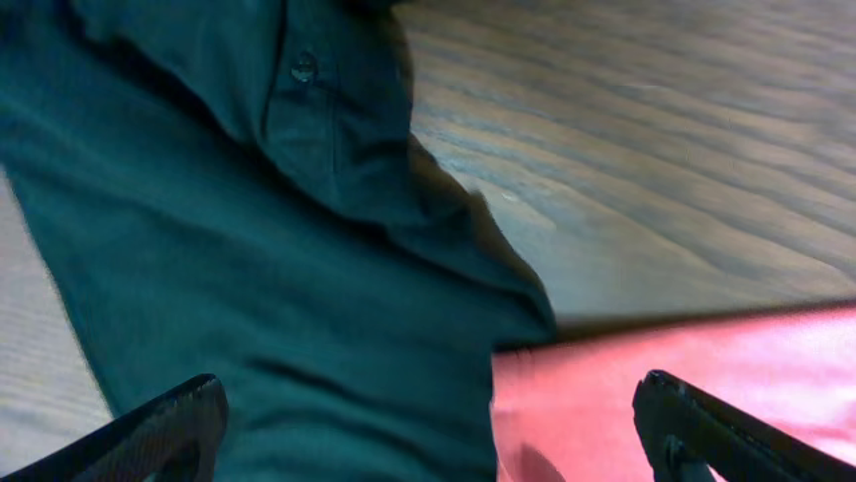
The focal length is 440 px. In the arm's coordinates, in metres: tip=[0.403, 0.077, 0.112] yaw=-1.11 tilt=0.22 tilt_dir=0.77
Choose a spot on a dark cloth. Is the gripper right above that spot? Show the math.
Dark cloth: pixel (262, 261)
Where the gripper would land: (445, 254)
Gap right in the image ≈ -0.088 m
Gap up in the image ≈ -0.006 m
Image right, in the arm's axes = (cos(yaw), sin(yaw)) = (cos(-1.11), sin(-1.11)) = (0.445, -0.896)
Image up, in the arm's axes = (-sin(yaw), cos(yaw)) = (0.896, 0.445)
Move = gap right * image right + gap up * image up = -0.088 * (0.445, -0.896) + (-0.006) * (0.896, 0.445) = (-0.045, 0.076) m
New position = tip + move = (0.403, 0.077) + (-0.045, 0.076) = (0.358, 0.153) m
Length of the move = sqrt((-0.045)^2 + 0.076^2) = 0.088 m
Lined up (within 0.02 m)? 0.088 >= 0.02, so no
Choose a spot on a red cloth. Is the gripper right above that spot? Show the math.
Red cloth: pixel (768, 362)
Where the gripper would land: (445, 254)
Gap right in the image ≈ 0.161 m
Gap up in the image ≈ -0.052 m
Image right, in the arm's axes = (cos(yaw), sin(yaw)) = (cos(-1.11), sin(-1.11)) = (0.445, -0.896)
Image up, in the arm's axes = (-sin(yaw), cos(yaw)) = (0.896, 0.445)
Move = gap right * image right + gap up * image up = 0.161 * (0.445, -0.896) + (-0.052) * (0.896, 0.445) = (0.025, -0.167) m
New position = tip + move = (0.403, 0.077) + (0.025, -0.167) = (0.428, -0.090) m
Length of the move = sqrt(0.025^2 + (-0.167)^2) = 0.169 m
Lined up (within 0.02 m)? 0.169 >= 0.02, so no
